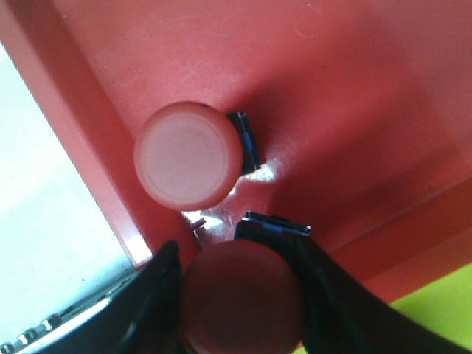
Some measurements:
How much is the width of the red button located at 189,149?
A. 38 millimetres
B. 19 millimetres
A.
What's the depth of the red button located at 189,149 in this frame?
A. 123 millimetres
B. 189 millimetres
A.
